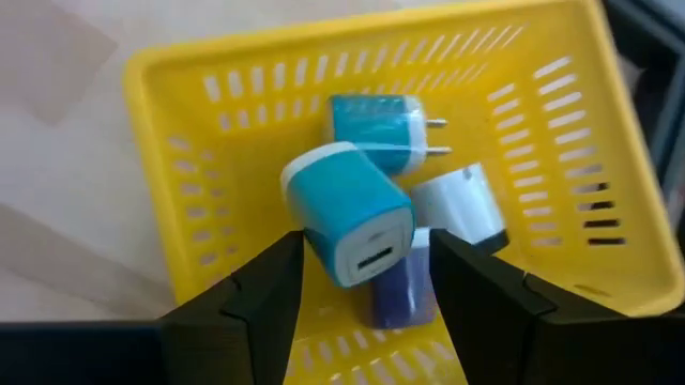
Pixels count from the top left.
Compute the distance along the gripper's forward axis from the finger tips to the yellow basket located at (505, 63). (in centimeters) Reply in plain English.
Roughly 6.7 centimetres ahead of the tips.

Determine whether the gripper is lined up with the yellow basket to a tolerance of 3 centimetres. True or false?
false

